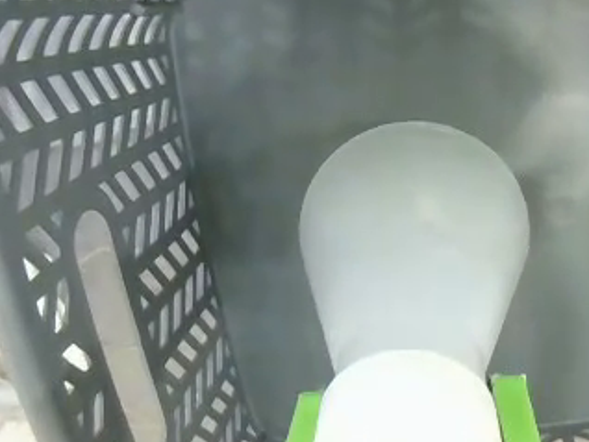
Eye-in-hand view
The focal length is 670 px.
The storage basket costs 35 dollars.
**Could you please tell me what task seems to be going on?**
Moving an object at a basket

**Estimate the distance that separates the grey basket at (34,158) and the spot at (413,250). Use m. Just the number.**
0.10

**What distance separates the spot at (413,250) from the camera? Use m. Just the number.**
0.18

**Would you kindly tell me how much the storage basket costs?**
The storage basket costs 35 dollars.

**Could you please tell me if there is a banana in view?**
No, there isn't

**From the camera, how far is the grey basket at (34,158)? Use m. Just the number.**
0.16

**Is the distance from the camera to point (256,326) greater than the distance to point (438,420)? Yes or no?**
yes

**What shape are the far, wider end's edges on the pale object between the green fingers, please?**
Rounded, like a dome

